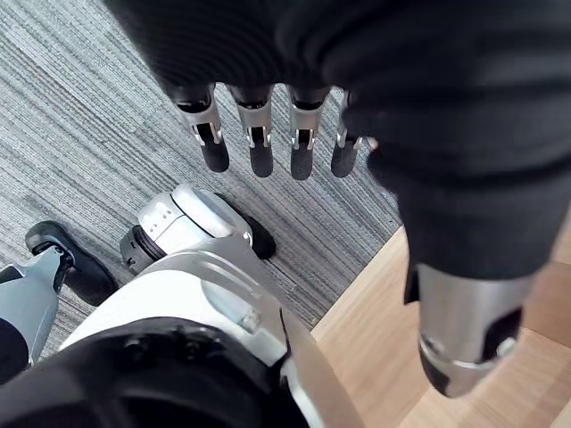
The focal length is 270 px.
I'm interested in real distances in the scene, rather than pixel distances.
A straight line from the spot at (329, 31) to the spot at (252, 71) would be 3 cm long.
As far as I can tell, the spot at (44, 111) is 46 cm from the camera.
The depth of the spot at (329, 31) is 4 cm.
Between the spot at (78, 117) and the spot at (252, 71), the object deeper in the scene is the spot at (78, 117).
As far as I can tell, the spot at (63, 86) is 47 cm from the camera.
Along the camera's viewing axis, the spot at (55, 219) is 49 cm out.
Along the camera's viewing axis, the spot at (219, 253) is 15 cm out.
In the real scene, the spot at (63, 86) and the spot at (44, 111) are separated by 6 cm, point to point.
